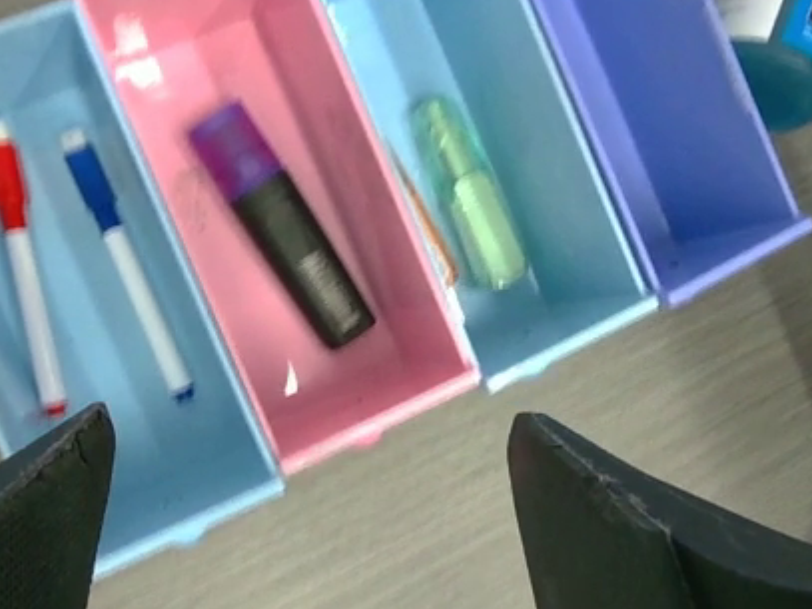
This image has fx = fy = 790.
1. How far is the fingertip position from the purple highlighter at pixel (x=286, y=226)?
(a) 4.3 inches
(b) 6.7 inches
(b)
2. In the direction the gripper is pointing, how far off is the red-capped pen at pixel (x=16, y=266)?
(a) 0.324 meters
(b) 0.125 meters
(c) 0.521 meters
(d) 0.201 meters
(b)
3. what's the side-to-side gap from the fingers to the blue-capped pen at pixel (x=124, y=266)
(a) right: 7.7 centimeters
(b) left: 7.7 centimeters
(b)
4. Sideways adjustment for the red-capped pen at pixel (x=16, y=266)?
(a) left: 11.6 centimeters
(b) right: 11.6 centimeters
(a)
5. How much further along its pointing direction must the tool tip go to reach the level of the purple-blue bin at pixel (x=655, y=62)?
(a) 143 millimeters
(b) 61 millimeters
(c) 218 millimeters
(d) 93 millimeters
(c)
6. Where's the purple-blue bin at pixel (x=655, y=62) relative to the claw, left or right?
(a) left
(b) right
(b)
